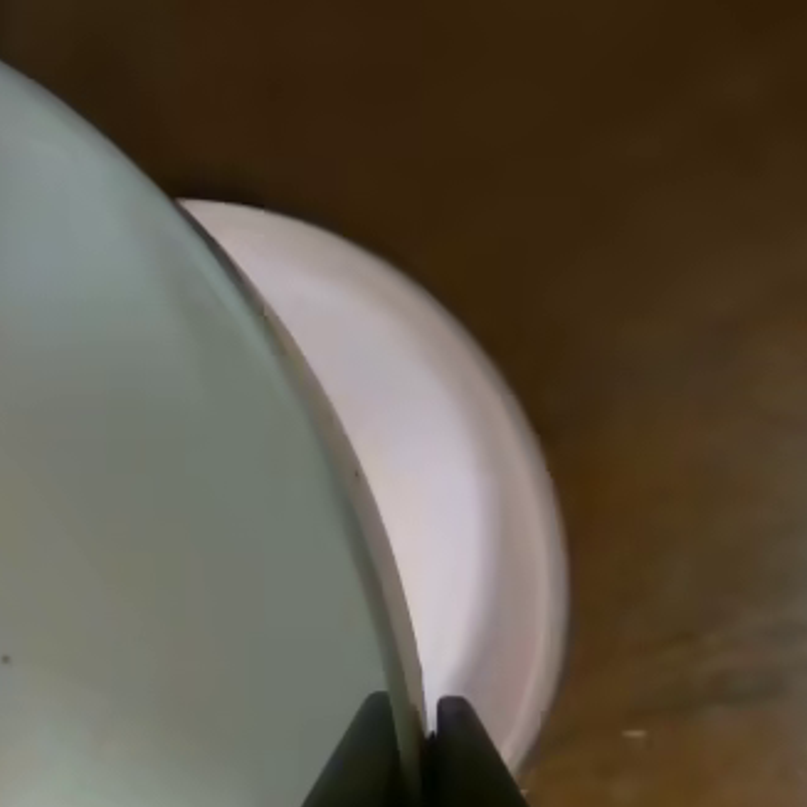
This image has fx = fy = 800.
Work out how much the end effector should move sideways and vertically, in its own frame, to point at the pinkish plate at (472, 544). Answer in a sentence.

Move 0.014 m right and 0.039 m down.

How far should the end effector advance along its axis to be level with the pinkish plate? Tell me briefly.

Approx. 0.106 m.

